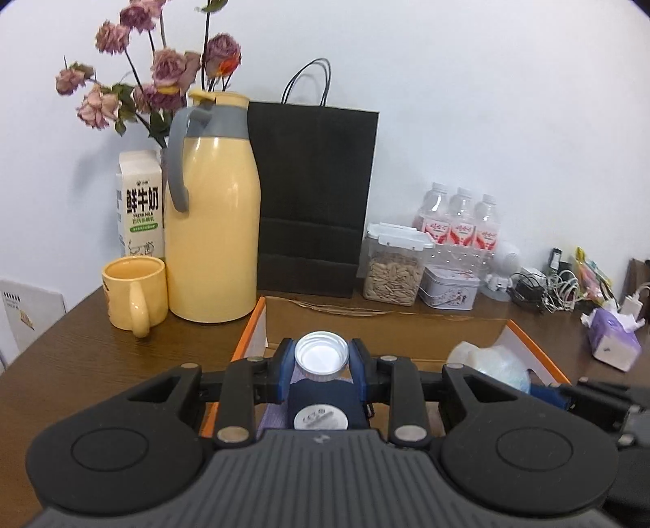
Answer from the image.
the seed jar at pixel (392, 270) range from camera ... 0.512 meters
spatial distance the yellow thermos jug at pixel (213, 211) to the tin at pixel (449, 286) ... 0.418 meters
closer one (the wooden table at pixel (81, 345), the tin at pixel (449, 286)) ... the wooden table
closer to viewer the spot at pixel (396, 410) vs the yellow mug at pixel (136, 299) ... the spot at pixel (396, 410)
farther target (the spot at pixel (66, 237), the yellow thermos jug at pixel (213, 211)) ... the spot at pixel (66, 237)
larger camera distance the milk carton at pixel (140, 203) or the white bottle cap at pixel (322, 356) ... the milk carton
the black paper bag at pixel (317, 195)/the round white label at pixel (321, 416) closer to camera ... the round white label
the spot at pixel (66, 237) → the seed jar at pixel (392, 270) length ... 0.814 meters
